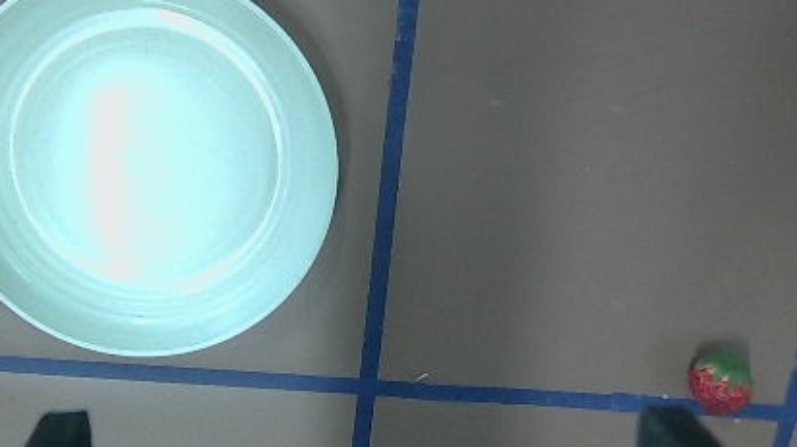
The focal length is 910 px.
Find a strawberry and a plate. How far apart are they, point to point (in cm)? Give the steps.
Strawberry: at (718, 376), depth ≈ 47.5 cm
Plate: at (138, 157), depth ≈ 45.9 cm
Difference in the image plane ≈ 32.3 cm
Depth difference = 47.5 - 45.9 = 1.6 cm
Straight-line distance = √(difference in the image plane² + depth difference²) = √(32.3² + 1.6²) = 32.3 cm
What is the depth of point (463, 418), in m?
0.508
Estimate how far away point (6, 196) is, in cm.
46.0
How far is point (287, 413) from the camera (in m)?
0.507
